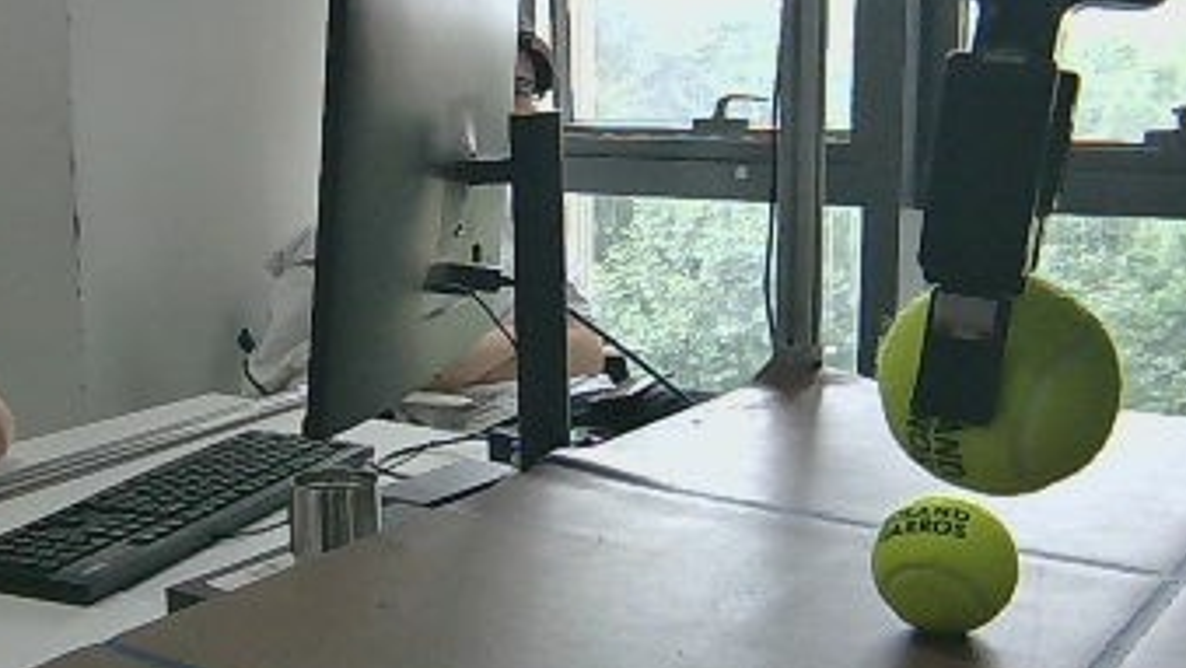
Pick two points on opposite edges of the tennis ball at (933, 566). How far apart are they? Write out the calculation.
True size ~ 6.4 cm
Opposite edges: (872, 566), (1016, 566)
Apparent size = 1016 - 872 = 144 px
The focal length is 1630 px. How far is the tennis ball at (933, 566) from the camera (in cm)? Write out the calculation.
Depth = focal length * true size / apparent size = 1630 * 6.4 / 144 = 72.4 cm
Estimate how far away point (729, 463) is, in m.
1.111
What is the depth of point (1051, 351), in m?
0.471
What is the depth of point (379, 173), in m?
1.097
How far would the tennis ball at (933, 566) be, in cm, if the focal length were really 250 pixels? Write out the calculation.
Depth = focal length * true size / apparent size = 250 * 6.4 / 144 = 11.1 cm
